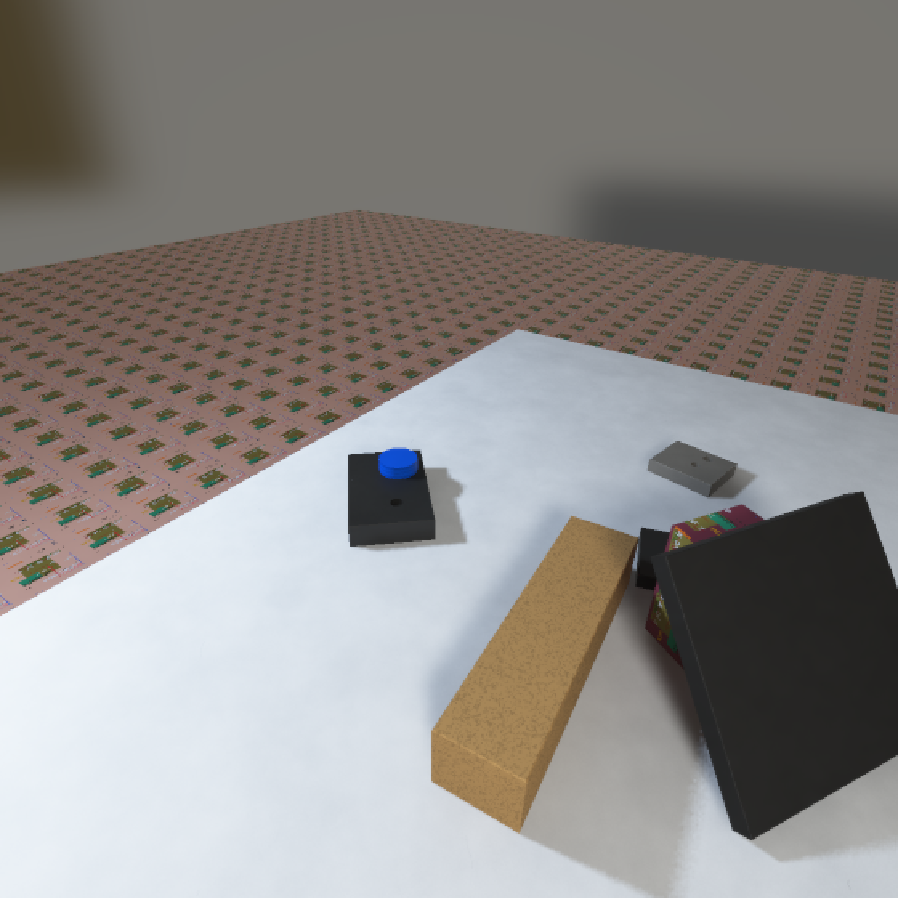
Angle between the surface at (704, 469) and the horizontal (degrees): 2
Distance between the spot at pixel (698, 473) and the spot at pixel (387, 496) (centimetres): 32.4
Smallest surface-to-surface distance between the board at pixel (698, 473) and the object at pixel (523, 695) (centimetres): 17.1
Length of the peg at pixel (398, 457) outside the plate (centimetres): 1.3
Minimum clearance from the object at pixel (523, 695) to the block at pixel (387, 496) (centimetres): 11.2
